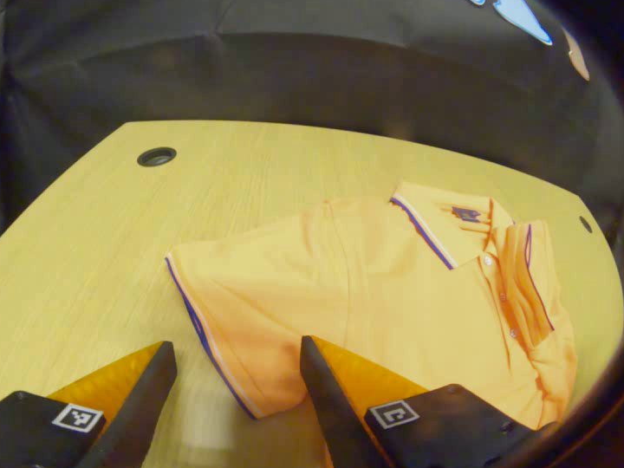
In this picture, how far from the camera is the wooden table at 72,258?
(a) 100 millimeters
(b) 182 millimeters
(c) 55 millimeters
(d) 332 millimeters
(b) 182 millimeters
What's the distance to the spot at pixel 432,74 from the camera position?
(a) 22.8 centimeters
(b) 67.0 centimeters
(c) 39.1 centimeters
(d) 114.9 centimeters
(c) 39.1 centimeters
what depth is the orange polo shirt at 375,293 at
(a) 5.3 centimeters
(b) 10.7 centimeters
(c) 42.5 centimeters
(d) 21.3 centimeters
(d) 21.3 centimeters
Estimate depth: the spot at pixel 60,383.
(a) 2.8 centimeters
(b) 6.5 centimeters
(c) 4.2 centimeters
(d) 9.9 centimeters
(d) 9.9 centimeters
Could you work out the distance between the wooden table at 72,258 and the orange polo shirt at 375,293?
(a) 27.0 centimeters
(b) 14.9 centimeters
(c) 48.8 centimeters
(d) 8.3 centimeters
(a) 27.0 centimeters
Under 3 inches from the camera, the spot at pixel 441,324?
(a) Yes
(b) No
(b) No
